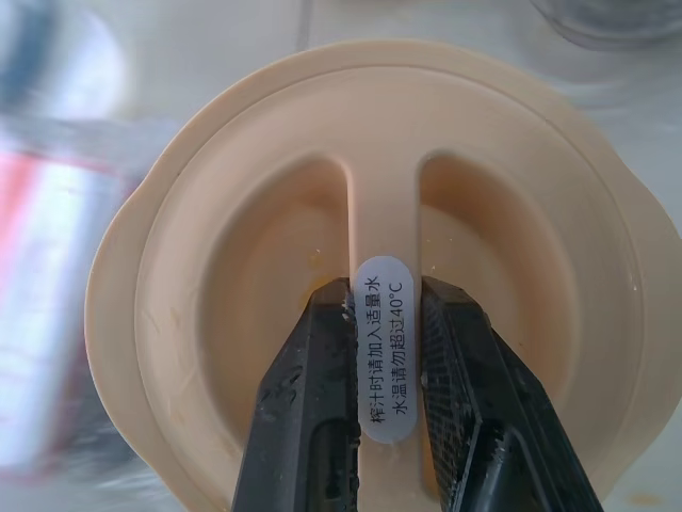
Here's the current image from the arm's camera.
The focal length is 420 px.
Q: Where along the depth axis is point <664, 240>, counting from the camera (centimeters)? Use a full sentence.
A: Point <664, 240> is at a depth of 9 centimeters.
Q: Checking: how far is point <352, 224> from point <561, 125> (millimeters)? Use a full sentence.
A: The actual distance between point <352, 224> and point <561, 125> is close to 55 millimeters.
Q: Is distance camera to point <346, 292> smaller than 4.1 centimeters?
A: No
